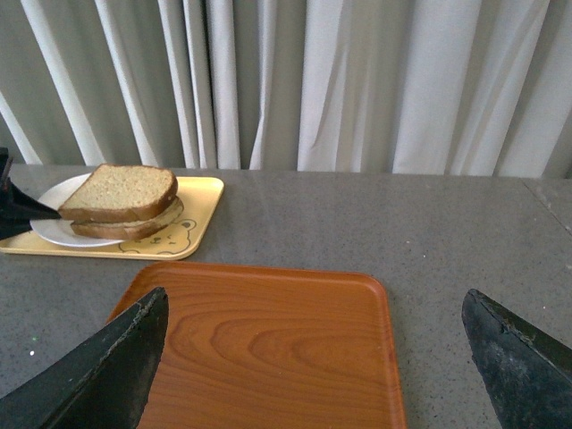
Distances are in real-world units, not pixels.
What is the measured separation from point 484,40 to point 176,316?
57.8cm

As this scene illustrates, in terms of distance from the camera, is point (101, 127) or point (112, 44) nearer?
point (112, 44)

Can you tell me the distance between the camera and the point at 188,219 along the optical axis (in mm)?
564

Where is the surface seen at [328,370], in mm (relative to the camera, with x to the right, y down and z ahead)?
(41, 146, 342)

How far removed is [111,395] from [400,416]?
11.67 inches

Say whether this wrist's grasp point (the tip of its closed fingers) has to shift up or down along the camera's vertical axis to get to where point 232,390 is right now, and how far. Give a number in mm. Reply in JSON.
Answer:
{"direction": "down", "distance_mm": 135}

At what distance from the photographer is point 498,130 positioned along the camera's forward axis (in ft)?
1.94

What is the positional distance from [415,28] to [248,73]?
27.8cm

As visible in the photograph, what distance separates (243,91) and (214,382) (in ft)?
1.60

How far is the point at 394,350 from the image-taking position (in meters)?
0.35

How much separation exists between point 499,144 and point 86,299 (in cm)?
67.3

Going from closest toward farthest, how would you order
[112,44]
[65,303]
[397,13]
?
[65,303], [397,13], [112,44]

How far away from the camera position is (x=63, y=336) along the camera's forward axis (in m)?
0.39

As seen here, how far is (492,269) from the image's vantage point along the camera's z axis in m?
0.46

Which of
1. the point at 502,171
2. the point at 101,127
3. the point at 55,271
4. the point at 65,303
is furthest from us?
the point at 101,127

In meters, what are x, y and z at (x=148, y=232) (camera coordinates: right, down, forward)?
(-0.200, 0.020, 0.517)

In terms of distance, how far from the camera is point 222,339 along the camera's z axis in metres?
0.37

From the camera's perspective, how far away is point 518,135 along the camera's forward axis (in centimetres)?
61.2

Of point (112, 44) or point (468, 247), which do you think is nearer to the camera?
point (468, 247)

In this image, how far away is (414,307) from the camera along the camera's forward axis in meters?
0.41

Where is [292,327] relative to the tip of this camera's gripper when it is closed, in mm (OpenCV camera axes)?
(-1, 95, 284)

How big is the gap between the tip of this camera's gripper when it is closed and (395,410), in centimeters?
26.8

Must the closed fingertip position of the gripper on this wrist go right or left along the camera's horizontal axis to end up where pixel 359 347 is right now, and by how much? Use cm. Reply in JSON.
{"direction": "right", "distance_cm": 6.7}

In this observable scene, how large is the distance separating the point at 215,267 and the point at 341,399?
0.22 metres

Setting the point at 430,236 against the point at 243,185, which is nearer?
the point at 430,236

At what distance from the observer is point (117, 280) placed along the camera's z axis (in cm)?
45.6

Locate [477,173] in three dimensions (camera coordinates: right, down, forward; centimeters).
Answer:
(35.1, -8.3, 64.9)
